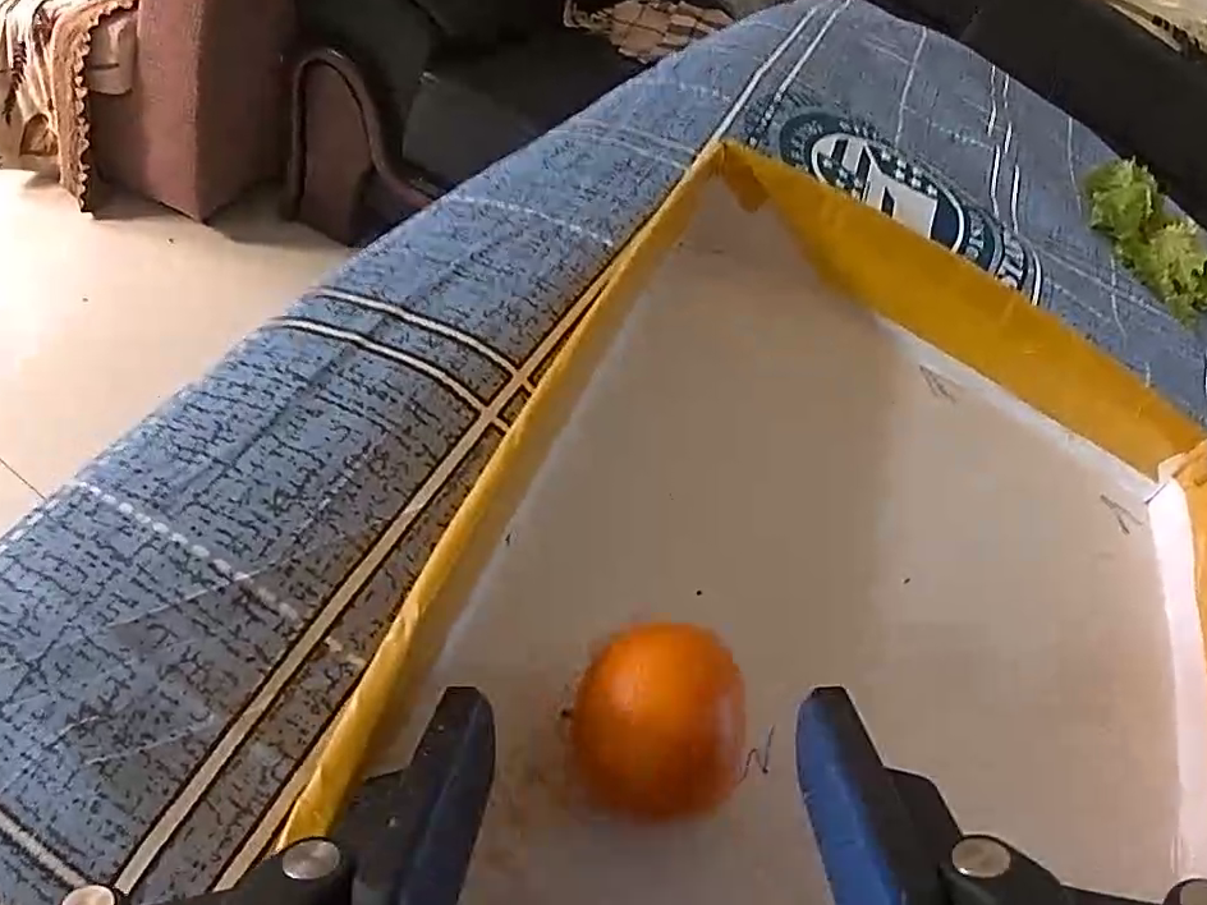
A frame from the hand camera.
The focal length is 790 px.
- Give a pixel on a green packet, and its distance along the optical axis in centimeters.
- This image doesn't seem to have a green packet in it.
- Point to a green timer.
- The camera can't see the green timer from here.
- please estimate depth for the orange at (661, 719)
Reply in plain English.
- I'd say 13.0 centimetres.
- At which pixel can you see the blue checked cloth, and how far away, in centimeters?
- (141, 639), 12.5 centimetres
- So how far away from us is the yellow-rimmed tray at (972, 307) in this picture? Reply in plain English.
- Maybe 26.1 centimetres.
